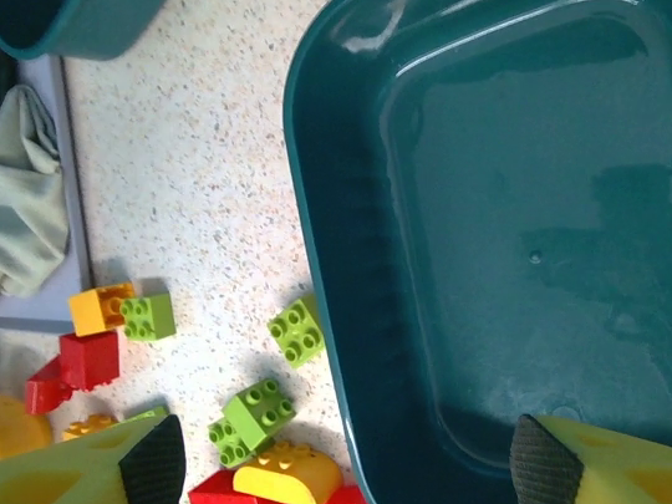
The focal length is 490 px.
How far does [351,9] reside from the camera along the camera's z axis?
196 millimetres

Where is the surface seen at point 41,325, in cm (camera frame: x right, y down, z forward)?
(-26.8, 6.7, 44.1)

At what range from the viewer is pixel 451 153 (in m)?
0.239

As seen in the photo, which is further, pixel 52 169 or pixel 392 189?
pixel 52 169

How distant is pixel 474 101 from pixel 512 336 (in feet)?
0.375

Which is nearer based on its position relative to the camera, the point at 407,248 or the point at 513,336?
the point at 513,336

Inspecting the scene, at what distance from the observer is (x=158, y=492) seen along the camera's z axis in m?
0.082

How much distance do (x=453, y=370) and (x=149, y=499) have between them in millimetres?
198

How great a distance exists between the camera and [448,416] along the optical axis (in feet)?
0.844

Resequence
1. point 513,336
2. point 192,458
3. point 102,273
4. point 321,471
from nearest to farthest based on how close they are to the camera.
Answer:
point 513,336 < point 321,471 < point 192,458 < point 102,273

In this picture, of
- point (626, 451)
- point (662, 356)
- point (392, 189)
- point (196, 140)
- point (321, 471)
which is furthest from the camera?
point (196, 140)

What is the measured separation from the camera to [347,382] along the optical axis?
21.3cm

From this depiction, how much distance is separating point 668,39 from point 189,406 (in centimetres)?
35.7

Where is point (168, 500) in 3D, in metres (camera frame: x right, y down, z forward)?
(-0.030, 0.044, 0.086)

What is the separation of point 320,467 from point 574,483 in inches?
9.71

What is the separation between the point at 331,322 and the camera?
211 millimetres

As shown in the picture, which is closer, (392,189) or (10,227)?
(392,189)

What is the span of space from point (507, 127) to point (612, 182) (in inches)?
2.03

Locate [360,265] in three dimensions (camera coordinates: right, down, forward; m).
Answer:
(0.012, 0.007, 0.234)

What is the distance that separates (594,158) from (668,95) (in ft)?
0.115

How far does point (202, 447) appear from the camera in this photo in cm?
36.2

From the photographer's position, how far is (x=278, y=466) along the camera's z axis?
0.289 m

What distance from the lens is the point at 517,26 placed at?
0.216 meters
